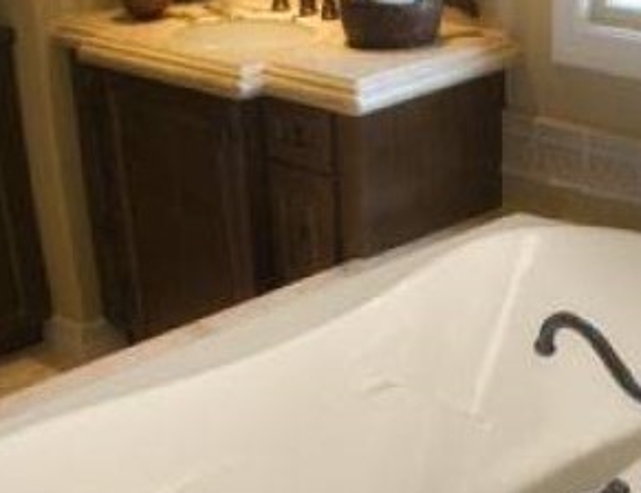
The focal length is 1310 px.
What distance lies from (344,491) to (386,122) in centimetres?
83

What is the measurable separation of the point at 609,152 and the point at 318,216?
24.9 inches

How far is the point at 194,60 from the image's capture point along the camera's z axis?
9.38ft

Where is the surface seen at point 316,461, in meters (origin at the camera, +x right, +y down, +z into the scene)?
(-0.01, 0.37, 2.22)

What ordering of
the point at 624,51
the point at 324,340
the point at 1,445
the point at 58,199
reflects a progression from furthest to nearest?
the point at 58,199, the point at 624,51, the point at 324,340, the point at 1,445

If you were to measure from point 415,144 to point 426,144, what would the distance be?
0.03 meters

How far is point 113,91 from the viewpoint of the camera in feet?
10.4

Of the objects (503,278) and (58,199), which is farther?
(58,199)

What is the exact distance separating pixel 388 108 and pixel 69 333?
125 cm

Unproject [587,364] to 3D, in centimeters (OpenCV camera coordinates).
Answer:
(50, 22, 242)

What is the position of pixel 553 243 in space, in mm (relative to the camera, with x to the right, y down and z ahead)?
(464, -7, 2596)

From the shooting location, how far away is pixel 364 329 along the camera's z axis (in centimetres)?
234

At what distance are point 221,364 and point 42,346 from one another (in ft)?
5.11

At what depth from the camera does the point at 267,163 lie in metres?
2.87

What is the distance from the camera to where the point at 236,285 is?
3.00 meters

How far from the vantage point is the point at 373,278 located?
96.1 inches

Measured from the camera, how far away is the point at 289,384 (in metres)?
2.21

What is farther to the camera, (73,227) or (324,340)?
(73,227)

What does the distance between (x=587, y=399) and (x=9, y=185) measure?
1.68 metres

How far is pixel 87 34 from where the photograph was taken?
3154 mm

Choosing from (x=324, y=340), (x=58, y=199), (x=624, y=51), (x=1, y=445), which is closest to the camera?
(x=1, y=445)

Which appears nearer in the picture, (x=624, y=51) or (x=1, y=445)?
(x=1, y=445)

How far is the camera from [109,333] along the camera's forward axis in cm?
352
